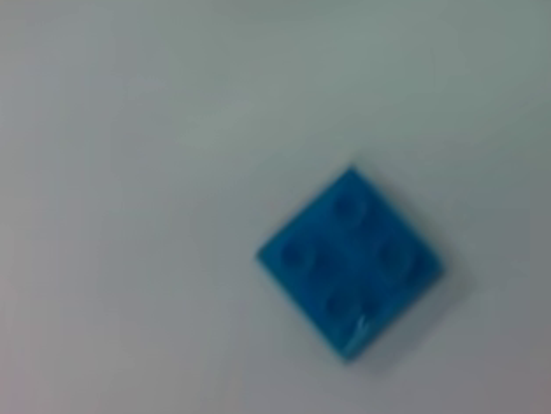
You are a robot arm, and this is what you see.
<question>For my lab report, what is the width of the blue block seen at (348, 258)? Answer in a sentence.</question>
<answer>The width across the blue block seen at (348, 258) works out to 31 millimeters.</answer>
